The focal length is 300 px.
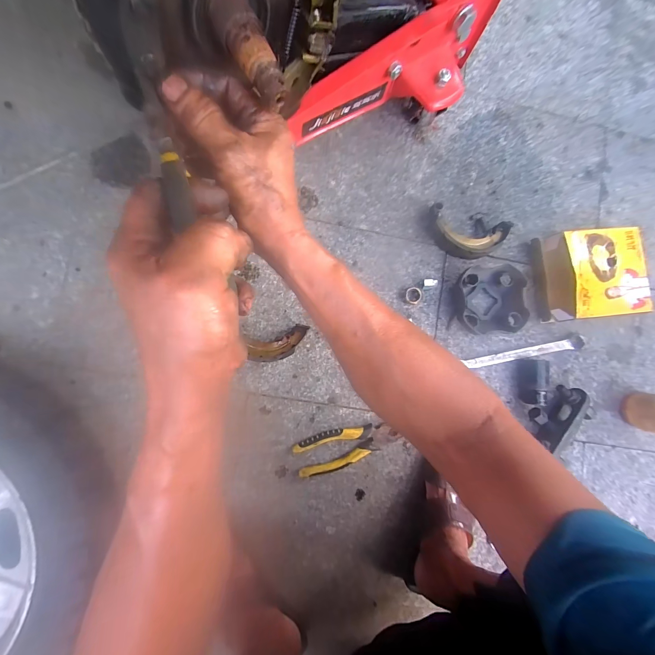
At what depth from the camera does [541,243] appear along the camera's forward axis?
1.745 ft

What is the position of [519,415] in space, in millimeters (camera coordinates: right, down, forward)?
(334, 153, 516)

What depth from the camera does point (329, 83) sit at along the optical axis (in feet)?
1.313

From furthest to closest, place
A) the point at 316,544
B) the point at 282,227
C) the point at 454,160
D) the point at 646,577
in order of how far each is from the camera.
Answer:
the point at 454,160 > the point at 316,544 > the point at 282,227 > the point at 646,577

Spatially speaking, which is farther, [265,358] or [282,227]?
[265,358]

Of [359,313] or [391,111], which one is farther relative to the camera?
[391,111]

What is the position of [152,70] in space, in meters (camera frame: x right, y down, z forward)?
(-0.108, -0.158, 0.183)

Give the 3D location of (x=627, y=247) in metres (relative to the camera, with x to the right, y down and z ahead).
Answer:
(0.530, -0.141, 0.524)

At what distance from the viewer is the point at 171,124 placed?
203 millimetres

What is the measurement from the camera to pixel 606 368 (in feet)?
1.738

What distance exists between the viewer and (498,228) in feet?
1.693

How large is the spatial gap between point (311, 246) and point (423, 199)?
1.297 feet

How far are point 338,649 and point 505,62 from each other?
1049mm

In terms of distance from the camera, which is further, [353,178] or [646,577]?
[353,178]

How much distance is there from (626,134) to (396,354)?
73.7cm

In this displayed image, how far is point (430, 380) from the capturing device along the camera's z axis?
21.9 cm

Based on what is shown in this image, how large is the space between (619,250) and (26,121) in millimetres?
1023

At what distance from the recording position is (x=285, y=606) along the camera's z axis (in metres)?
0.473

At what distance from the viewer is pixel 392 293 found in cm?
51.4

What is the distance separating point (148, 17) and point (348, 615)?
0.712m

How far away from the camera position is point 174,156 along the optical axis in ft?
0.554

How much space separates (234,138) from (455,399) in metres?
0.233

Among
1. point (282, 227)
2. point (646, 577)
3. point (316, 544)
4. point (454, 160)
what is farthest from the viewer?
point (454, 160)
